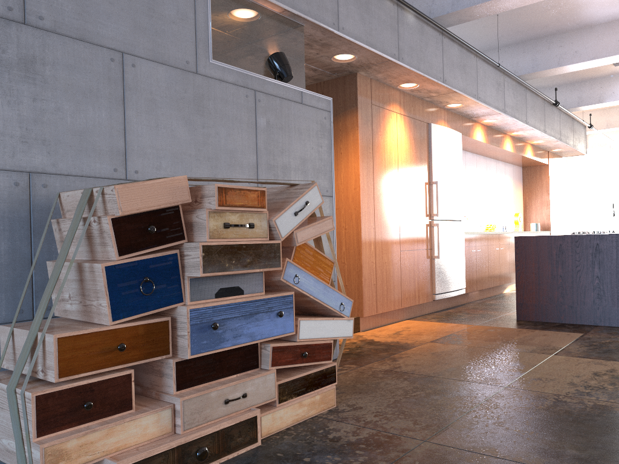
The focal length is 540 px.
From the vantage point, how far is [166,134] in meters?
3.13

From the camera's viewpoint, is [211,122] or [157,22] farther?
[211,122]

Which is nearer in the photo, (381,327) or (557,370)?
(557,370)

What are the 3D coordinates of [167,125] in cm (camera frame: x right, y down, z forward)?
(-97, -69, 313)

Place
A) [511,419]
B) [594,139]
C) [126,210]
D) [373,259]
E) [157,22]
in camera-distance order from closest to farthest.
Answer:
[126,210], [511,419], [157,22], [373,259], [594,139]

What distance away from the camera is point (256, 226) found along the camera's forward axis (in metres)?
2.64

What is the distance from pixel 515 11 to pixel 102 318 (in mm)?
6936

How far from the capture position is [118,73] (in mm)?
2893

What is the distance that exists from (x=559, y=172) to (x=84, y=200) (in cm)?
1142

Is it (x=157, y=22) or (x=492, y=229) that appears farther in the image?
(x=492, y=229)

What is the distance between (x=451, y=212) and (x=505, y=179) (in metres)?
4.02

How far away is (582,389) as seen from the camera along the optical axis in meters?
3.33

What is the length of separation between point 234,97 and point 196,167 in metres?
0.59

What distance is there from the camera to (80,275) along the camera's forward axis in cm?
219

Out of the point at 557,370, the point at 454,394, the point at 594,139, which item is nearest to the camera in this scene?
the point at 454,394

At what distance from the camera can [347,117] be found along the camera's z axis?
5.66 m

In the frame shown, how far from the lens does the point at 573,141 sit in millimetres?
10907

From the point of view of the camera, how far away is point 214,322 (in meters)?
2.42

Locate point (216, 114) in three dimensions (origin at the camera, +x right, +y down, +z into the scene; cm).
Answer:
(-74, -83, 343)

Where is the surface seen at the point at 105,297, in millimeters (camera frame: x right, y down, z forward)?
(-887, 211, 2095)

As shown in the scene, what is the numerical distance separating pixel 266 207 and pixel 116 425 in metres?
1.18

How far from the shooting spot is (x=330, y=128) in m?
4.39

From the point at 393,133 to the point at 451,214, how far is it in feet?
5.41
